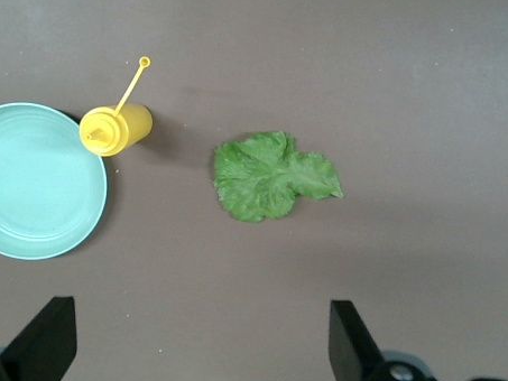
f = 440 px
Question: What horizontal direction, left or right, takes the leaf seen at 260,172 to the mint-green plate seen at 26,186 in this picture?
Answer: Left.

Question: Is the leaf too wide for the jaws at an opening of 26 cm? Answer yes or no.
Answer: No.

